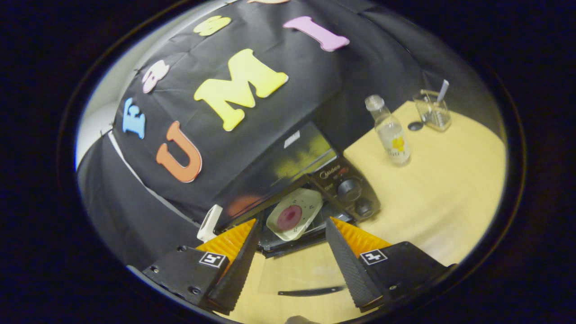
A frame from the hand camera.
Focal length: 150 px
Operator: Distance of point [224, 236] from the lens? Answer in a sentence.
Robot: The range from the camera to point [224, 236] is 0.101 m.
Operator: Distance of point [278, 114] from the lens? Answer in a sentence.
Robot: The range from the camera to point [278, 114] is 0.468 m.
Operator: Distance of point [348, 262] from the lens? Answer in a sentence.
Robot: The range from the camera to point [348, 262] is 0.068 m.
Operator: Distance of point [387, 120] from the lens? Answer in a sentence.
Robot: The range from the camera to point [387, 120] is 0.182 m.
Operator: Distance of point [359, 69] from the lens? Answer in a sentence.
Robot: The range from the camera to point [359, 69] is 0.352 m.
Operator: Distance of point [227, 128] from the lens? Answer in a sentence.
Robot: The range from the camera to point [227, 128] is 0.495 m.
